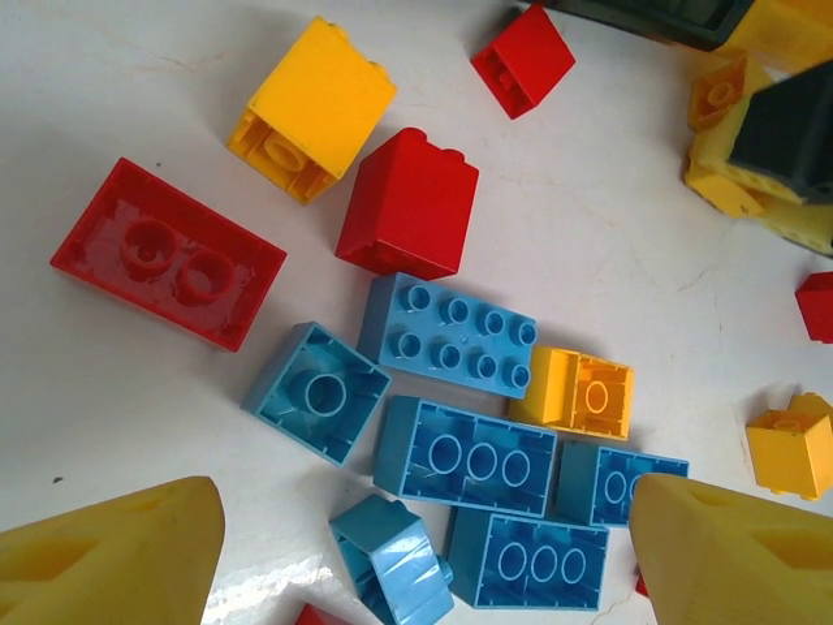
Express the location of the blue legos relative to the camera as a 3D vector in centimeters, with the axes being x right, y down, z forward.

(1.8, 4.9, 17.5)

